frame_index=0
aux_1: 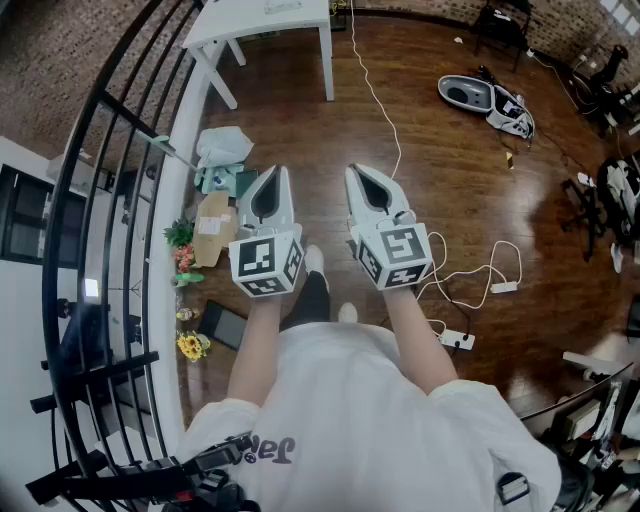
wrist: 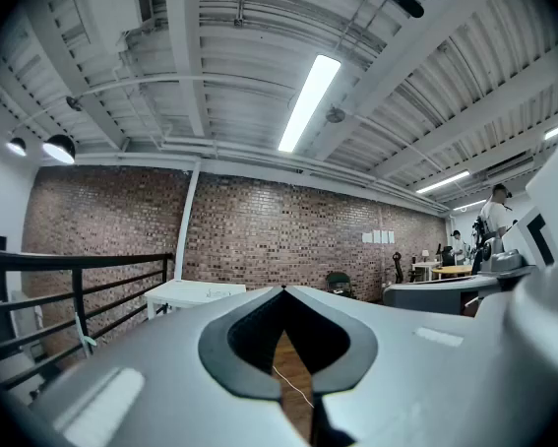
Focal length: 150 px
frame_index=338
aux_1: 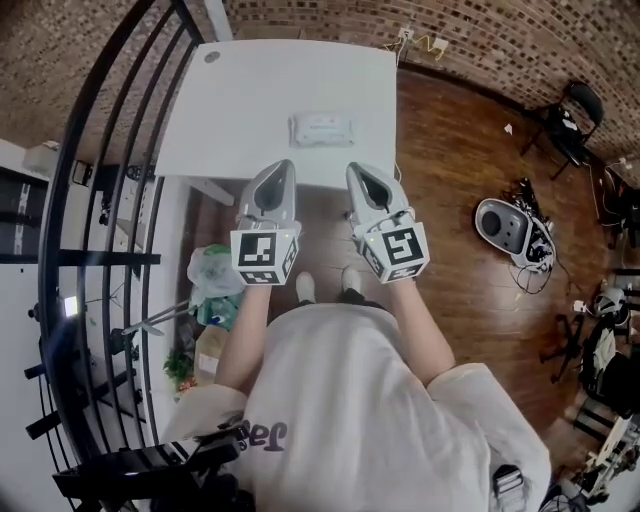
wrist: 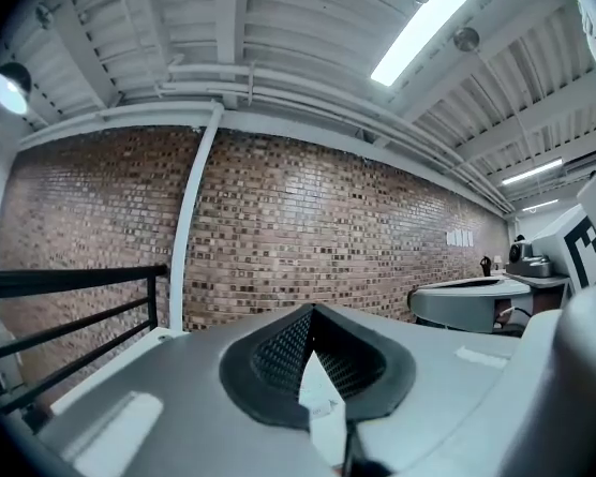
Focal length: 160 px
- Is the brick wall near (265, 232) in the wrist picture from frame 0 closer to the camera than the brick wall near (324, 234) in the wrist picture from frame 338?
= No.
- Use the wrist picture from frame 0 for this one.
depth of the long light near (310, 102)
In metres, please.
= 1.05
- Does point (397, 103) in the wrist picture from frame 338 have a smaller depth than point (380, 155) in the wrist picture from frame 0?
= Yes.
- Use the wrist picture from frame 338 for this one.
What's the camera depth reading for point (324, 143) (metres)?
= 1.65
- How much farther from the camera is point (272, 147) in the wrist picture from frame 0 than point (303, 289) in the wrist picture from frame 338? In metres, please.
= 1.10
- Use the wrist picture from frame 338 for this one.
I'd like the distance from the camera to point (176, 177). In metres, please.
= 1.27
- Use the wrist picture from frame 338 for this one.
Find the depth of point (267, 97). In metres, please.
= 1.22
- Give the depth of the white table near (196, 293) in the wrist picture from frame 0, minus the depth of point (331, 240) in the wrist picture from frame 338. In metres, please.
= -0.45
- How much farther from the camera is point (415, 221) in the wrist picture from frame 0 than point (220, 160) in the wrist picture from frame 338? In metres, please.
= 2.38
